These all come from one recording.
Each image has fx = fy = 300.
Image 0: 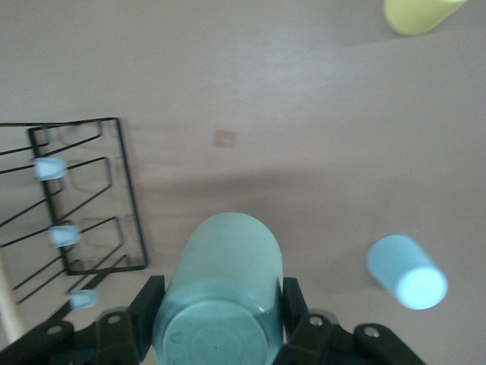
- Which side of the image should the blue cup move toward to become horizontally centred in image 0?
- Left.
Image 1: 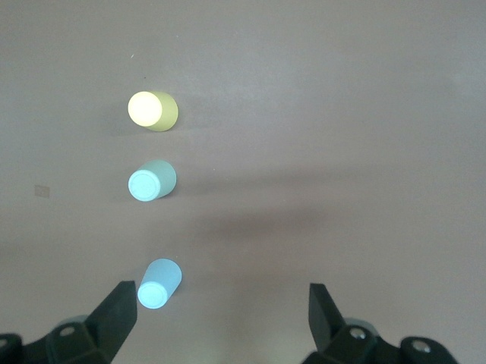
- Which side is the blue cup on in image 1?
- Left.
